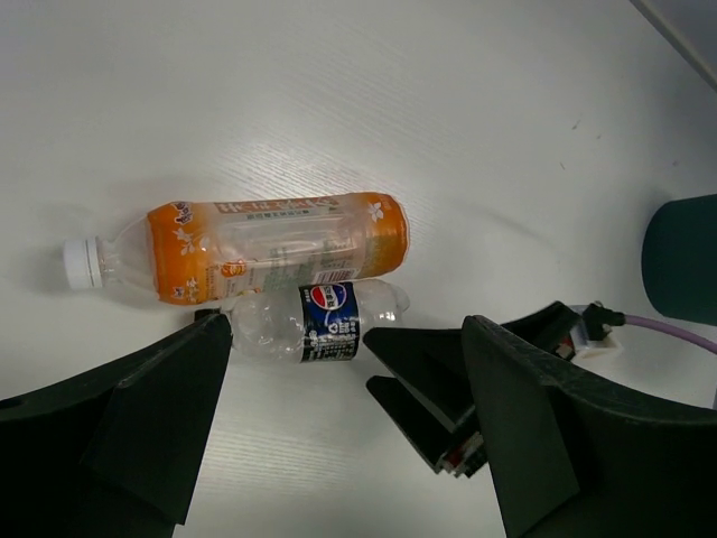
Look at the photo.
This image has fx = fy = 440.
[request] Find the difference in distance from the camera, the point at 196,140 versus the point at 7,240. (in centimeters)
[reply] 4.7 centimetres
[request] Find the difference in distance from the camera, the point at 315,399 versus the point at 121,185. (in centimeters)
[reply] 7.3 centimetres
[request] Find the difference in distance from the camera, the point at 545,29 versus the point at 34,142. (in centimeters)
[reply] 20.4 centimetres
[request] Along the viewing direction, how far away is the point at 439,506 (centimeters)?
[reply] 42.9 centimetres
